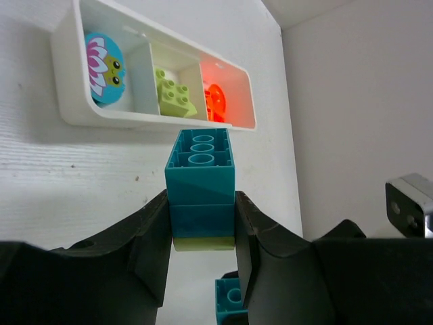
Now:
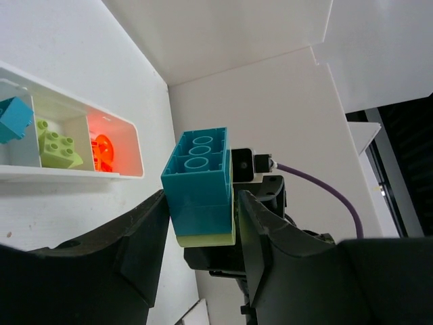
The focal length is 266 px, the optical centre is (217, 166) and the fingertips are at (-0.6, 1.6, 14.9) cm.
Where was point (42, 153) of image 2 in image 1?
[161, 101]
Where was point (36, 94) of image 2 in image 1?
[154, 41]
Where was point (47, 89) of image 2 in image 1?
[164, 34]
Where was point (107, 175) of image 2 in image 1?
[219, 126]
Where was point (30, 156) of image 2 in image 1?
[150, 104]
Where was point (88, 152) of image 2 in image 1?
[201, 102]
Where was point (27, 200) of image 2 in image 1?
[150, 147]
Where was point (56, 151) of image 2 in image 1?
[173, 99]
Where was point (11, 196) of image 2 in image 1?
[137, 143]
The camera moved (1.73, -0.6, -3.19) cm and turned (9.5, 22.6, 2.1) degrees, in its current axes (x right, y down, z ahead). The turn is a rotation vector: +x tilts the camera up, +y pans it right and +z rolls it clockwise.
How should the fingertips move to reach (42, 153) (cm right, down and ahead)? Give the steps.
Same point in image 1: (161, 101)
Lens distortion: small
Without the rotation = (161, 101) rotated by (-9.5, -22.6, -2.1) degrees = (36, 144)
Parallax in y = 144 - 153 = -9 px, too small to triangulate
Estimated depth ~ 26.4 cm
Right of the camera ~ -17.6 cm
Down from the camera ~ -1.3 cm
Offset = (right, down, depth) - fingertips = (-17.6, -1.3, 26.4) - (-0.6, 1.6, 14.9) = (-17.0, -2.9, 11.5) cm
Between the fingers? no
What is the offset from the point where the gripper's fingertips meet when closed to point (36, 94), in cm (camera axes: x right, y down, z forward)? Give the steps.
Same point in image 1: (154, 41)
Lens distortion: small
Without the rotation = (154, 41) rotated by (-9.5, -22.6, -2.1) degrees = (29, 78)
Parallax in y = 78 - 94 = -16 px
Pixels from centre = 78 - 166 = -88 px
Depth = (focal length * move down - pixels from centre * move ahead) / parallax = (266 * (-0.6) - (-88) * (-3.19)) / (-16) = (-159.6 - 280.72) / (-16) = -440.32 / (-16) = 27.5 cm
Right of the camera ~ -19.0 cm
Down from the camera ~ -7.6 cm
Offset = (right, down, depth) - fingertips = (-19.0, -7.6, 27.5) - (-0.6, 1.6, 14.9) = (-18.4, -9.2, 12.6) cm
Between the fingers? no
